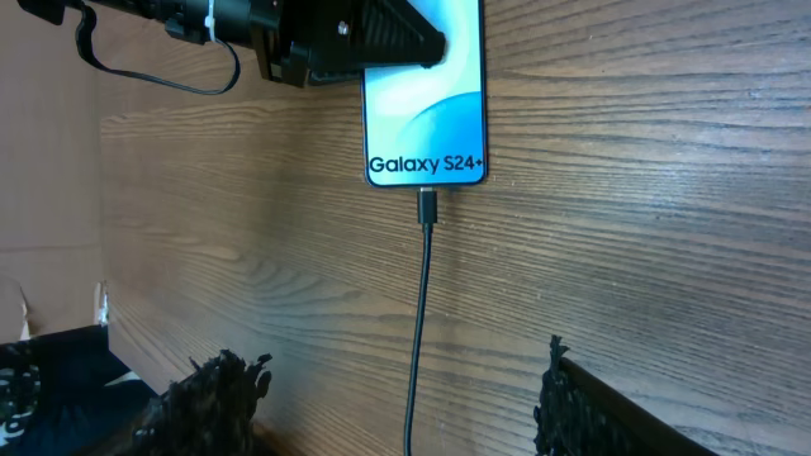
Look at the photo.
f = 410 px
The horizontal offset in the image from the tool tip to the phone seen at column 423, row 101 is 0.5 inches right.
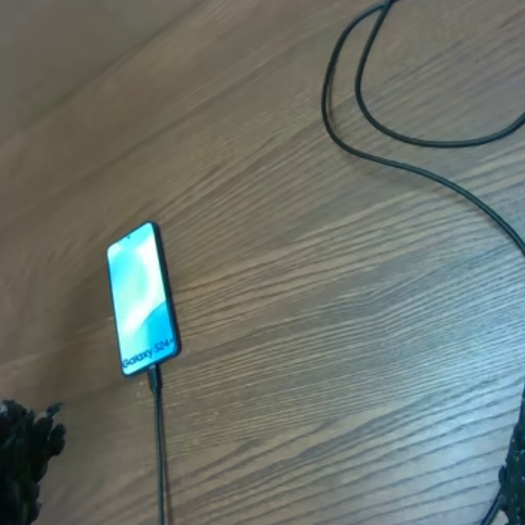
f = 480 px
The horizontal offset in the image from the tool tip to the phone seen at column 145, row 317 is 5.7 inches left.
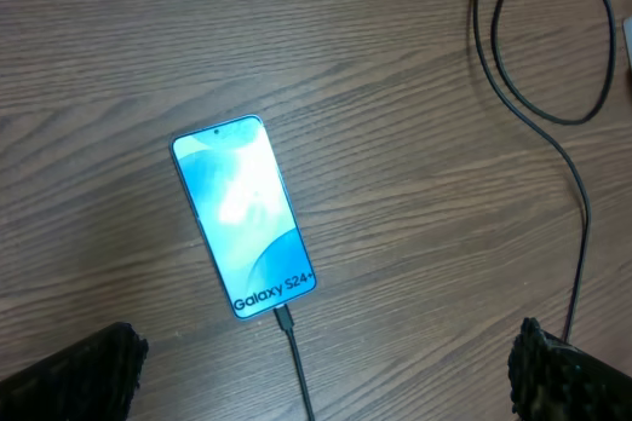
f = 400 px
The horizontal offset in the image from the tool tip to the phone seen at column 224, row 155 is 3.4 inches left.
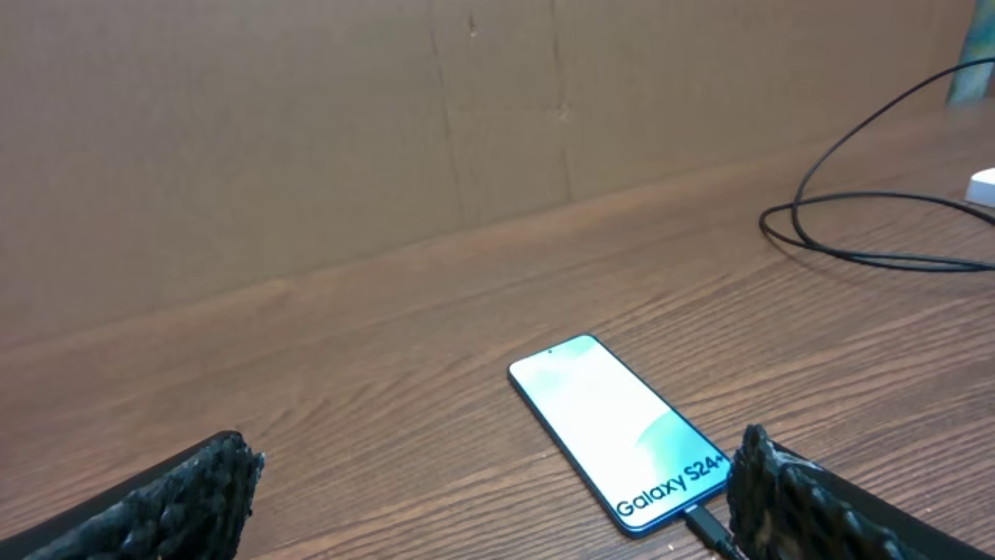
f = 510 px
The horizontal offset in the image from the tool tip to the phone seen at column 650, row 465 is 3.4 inches right.
